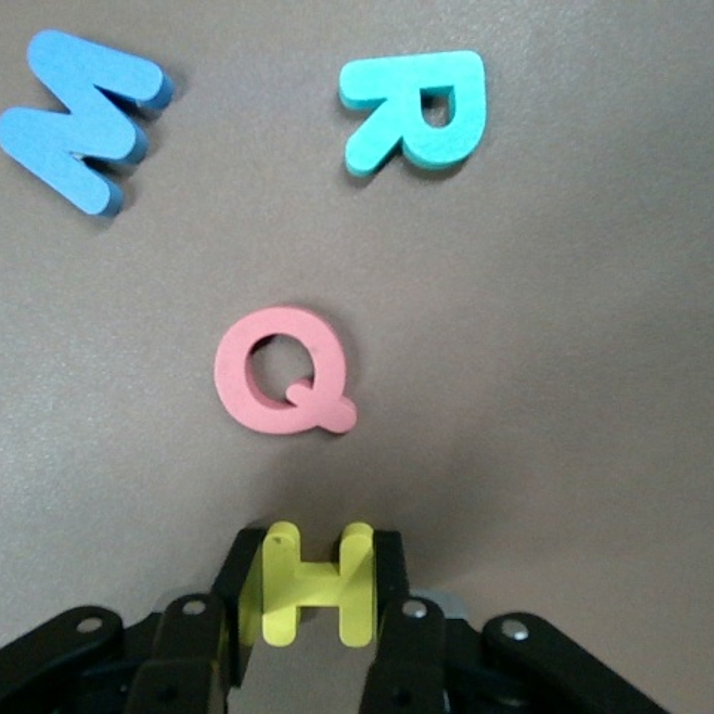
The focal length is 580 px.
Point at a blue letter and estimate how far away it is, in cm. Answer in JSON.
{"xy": [49, 142], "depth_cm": 13.6}
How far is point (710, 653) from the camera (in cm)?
15.8
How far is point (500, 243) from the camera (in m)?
0.144
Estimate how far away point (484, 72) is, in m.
0.139
